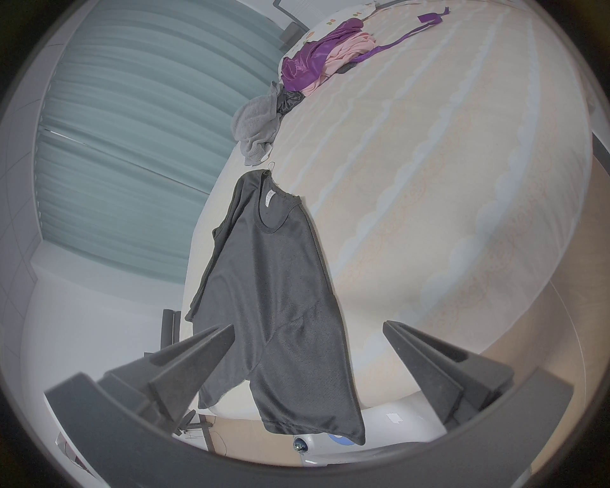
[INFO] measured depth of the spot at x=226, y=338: 8.2 cm
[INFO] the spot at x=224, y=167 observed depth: 108.8 cm
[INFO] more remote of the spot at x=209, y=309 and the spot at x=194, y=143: The spot at x=194, y=143
